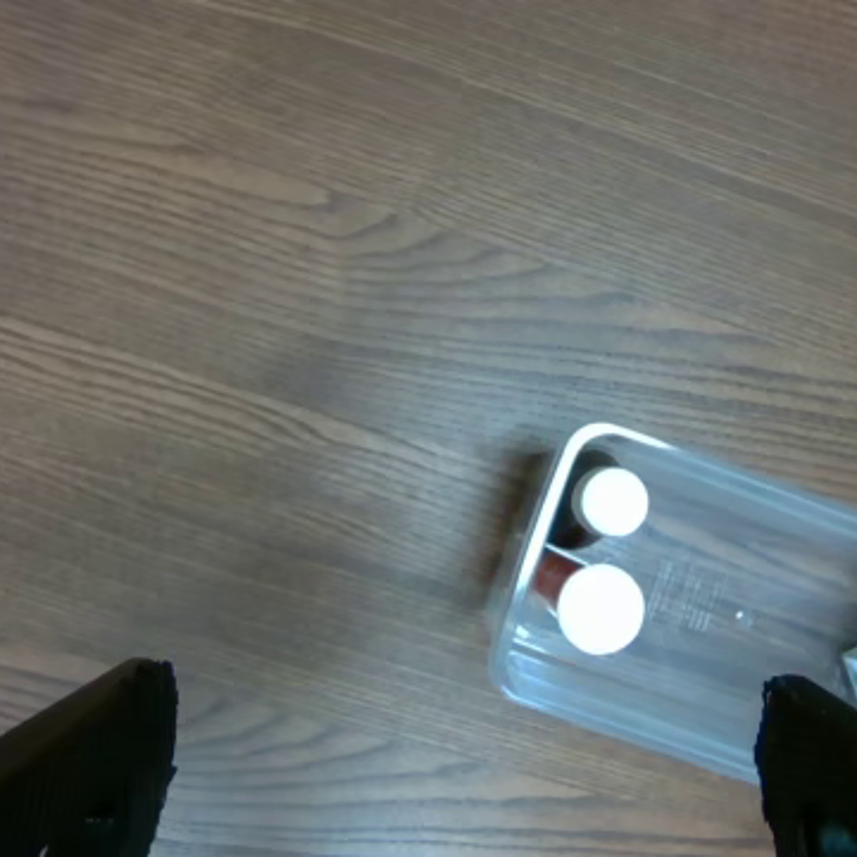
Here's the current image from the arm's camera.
Prompt: What's the actual width across the white round cap at (x=601, y=605)? Tell me briefly.
Response: Somewhere near 3.4 cm.

